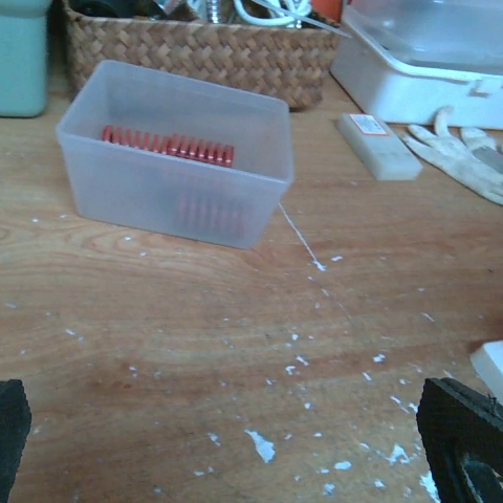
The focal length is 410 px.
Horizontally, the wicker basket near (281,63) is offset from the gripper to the right.
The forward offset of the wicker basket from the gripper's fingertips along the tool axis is 14.5 in.
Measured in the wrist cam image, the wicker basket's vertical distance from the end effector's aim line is 2.8 in up.
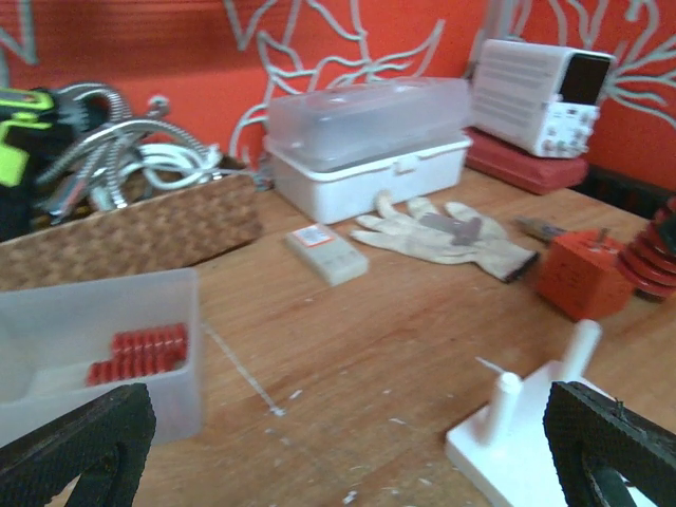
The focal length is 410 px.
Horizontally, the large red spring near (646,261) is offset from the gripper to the right.
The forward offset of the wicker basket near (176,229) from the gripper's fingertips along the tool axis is 11.9 in.
